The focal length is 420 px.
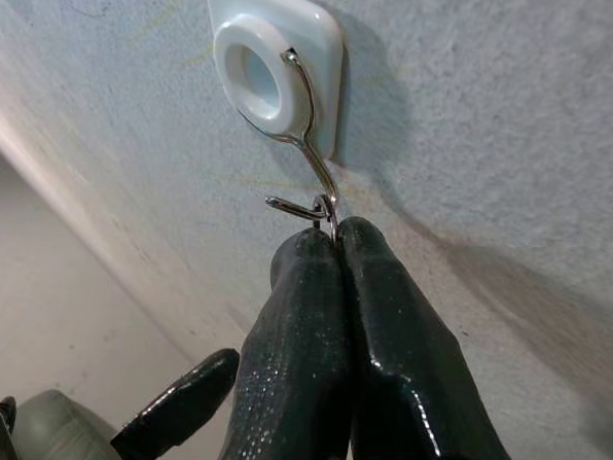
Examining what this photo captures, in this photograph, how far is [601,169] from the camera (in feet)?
0.250

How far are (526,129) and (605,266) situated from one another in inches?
1.43

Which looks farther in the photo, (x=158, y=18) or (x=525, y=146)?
(x=158, y=18)

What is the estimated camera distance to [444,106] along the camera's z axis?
9.2 cm

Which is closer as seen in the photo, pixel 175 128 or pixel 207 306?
pixel 175 128

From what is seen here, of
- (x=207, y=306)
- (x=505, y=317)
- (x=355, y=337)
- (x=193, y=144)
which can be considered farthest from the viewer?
(x=207, y=306)

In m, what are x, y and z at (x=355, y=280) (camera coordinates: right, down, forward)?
(0.009, 0.009, 0.074)

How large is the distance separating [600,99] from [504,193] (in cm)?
3.0

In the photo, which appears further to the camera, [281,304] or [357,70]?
[357,70]

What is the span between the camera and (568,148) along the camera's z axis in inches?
3.08

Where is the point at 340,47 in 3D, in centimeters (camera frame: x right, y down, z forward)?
(0.8, -4.4, 9.9)

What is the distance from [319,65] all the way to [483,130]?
43 mm

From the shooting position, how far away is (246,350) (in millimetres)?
64

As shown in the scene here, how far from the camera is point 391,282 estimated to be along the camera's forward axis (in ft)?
0.232

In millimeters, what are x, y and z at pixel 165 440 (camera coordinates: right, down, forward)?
(-83, 124, 247)

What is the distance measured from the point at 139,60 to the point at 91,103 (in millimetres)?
125

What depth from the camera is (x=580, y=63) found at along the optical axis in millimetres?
68

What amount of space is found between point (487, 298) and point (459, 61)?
2.92 inches

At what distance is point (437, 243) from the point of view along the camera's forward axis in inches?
4.91

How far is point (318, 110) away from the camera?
0.115 metres

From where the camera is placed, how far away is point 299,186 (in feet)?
0.524

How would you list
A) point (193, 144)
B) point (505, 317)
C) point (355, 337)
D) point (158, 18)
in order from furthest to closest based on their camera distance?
point (193, 144) > point (158, 18) > point (505, 317) > point (355, 337)

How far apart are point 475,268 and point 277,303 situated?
7.5 cm
